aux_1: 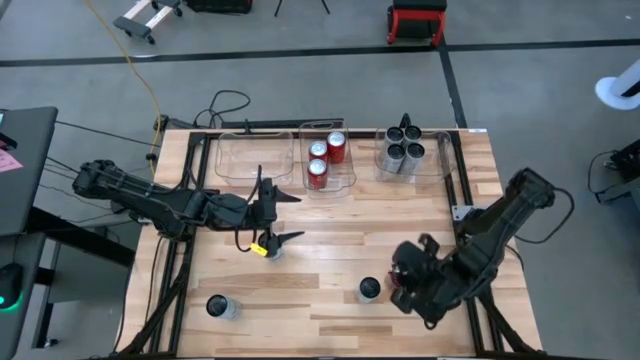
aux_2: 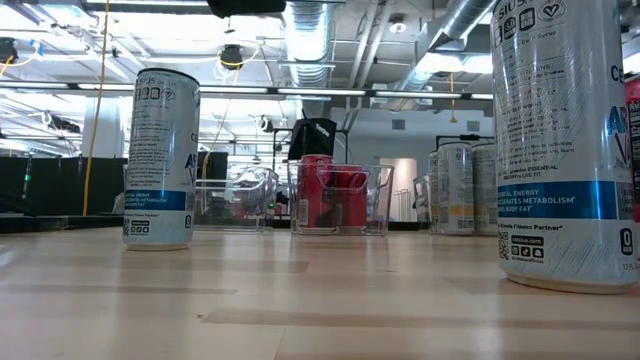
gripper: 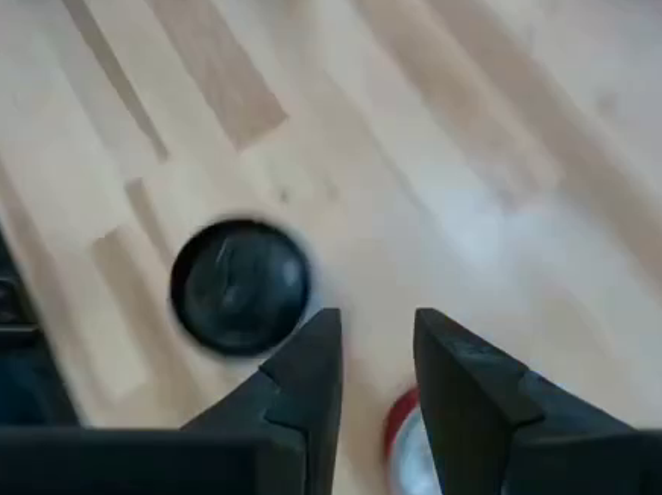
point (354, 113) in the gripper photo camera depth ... 35 centimeters.
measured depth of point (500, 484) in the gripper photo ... 6 centimeters.
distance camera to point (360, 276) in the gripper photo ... 33 centimeters.
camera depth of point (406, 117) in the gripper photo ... 35 centimeters.
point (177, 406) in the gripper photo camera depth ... 33 centimeters.
